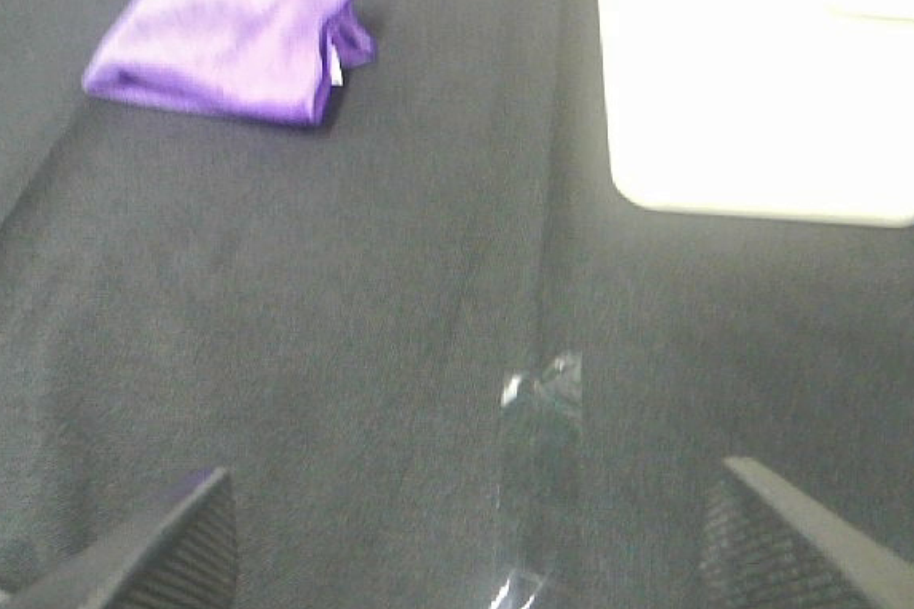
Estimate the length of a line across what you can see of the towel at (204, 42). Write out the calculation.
True size ≈ 19.1 cm
Edge pixels: (102, 42), (372, 42)
Size in pixels = 372 - 102 = 270 px
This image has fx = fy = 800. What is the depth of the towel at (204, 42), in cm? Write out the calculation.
Distance = focal length · true size / size in pixels = 800 · 19.1 / 270 = 56.6 cm
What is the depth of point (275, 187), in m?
0.53
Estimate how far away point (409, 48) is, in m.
0.61
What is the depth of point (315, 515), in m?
0.40
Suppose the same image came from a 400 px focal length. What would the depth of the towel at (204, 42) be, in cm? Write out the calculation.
Distance = focal length · true size / size in pixels = 400 · 19.1 / 270 = 28.3 cm
